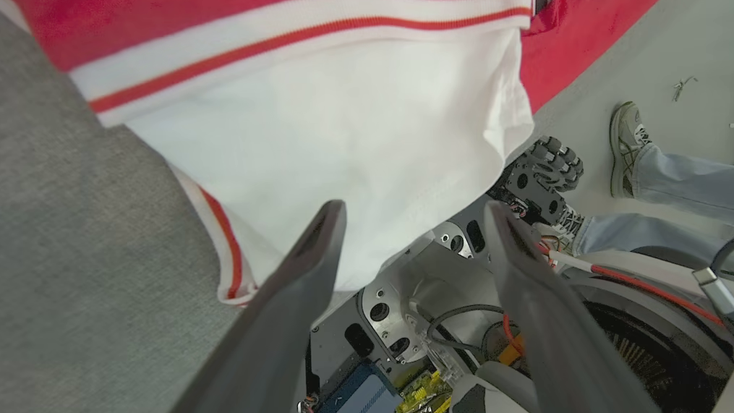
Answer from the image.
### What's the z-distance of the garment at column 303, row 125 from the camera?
Roughly 13.1 cm from the viewpoint.

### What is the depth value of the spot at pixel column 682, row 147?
About 121.4 cm.

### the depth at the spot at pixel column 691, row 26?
I'd say 105.8 cm.

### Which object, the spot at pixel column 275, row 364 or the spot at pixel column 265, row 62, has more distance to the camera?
The spot at pixel column 265, row 62 is further.

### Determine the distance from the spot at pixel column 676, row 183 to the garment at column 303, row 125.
It's about 102.7 cm.

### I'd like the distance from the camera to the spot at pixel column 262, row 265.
Somewhere near 14.4 cm.

